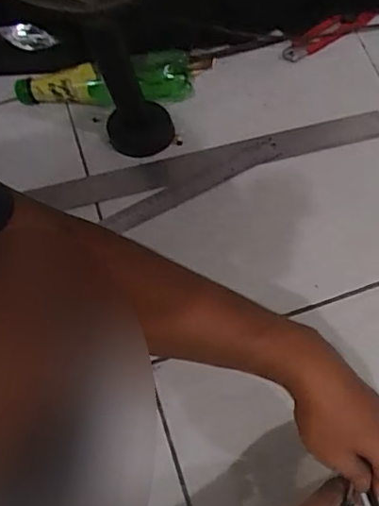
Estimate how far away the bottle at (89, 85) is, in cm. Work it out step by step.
Edge pixels: (17, 100), (192, 73)
Actual span ≈ 21.8 cm
Apparent span = sqrt((192 - 17)^2 + (100 - 73)^2) = 177 px
Focal length ≈ 530 px
Depth = focal length * actual span / apparent span = 530 * 21.8 / 177 = 65.3 cm
